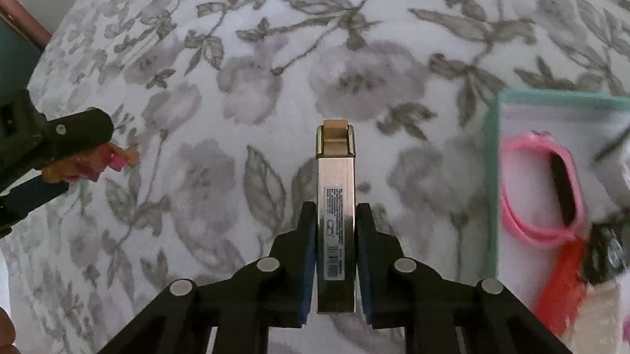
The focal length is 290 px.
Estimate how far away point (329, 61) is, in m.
0.18
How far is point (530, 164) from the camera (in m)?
0.13
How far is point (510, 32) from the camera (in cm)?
16.4
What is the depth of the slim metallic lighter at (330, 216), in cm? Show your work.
Real size ~ 1.3 cm
Opposite edges: (318, 216), (353, 216)
Apparent size = 353 - 318 = 35 px
Distance = focal length * real size / apparent size = 290 * 1.3 / 35 = 10.8 cm
